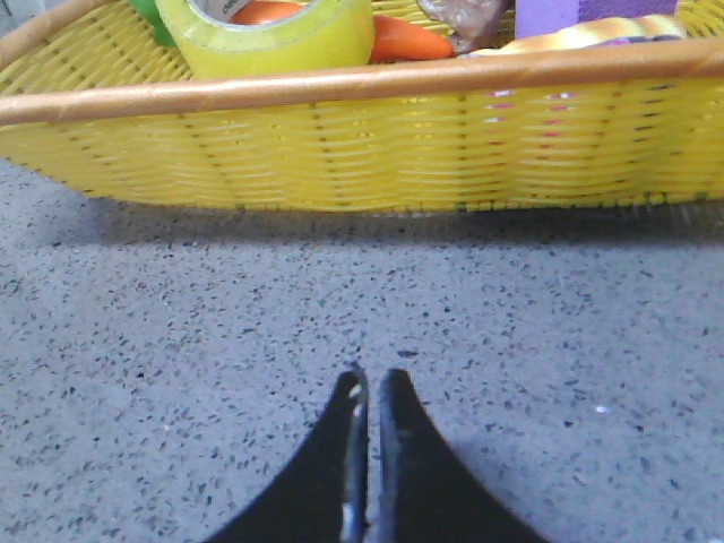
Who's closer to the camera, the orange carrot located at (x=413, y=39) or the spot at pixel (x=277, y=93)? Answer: Pretty sure it's the spot at pixel (x=277, y=93).
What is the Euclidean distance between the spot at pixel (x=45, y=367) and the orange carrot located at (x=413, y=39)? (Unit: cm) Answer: Roughly 25.7 cm in a straight line.
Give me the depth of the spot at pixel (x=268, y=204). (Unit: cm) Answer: 22.8 cm.
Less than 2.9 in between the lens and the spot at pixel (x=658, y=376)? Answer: no
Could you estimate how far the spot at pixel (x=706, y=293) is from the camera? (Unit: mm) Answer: Close to 180 mm.
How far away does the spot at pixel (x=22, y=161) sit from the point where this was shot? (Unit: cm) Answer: Maybe 21.3 cm.
